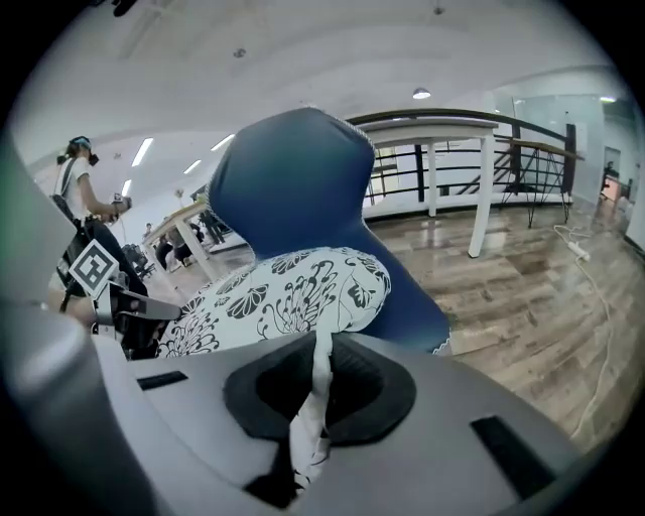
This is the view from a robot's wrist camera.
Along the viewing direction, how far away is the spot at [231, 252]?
79.4 in
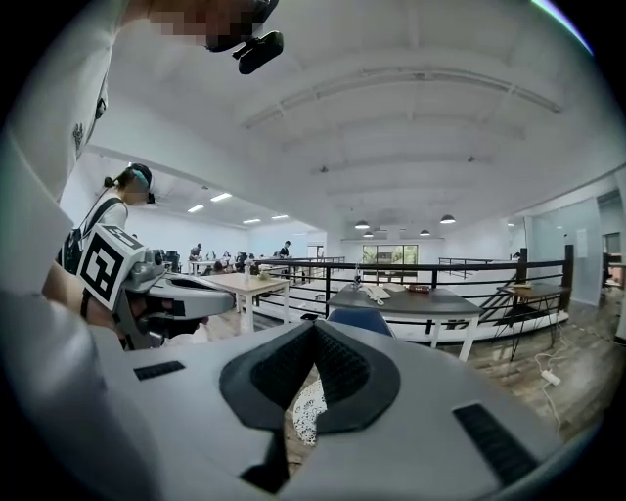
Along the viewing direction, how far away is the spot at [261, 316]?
96.5 in
